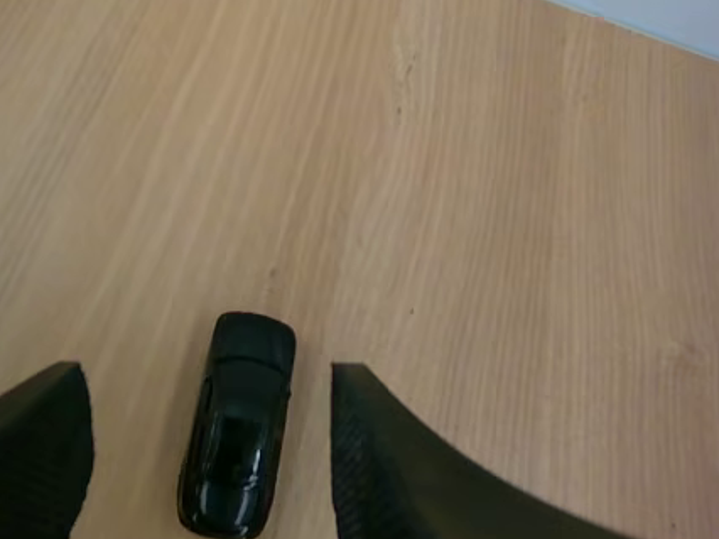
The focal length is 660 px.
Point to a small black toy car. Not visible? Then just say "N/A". x=235, y=428
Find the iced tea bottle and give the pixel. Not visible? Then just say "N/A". N/A
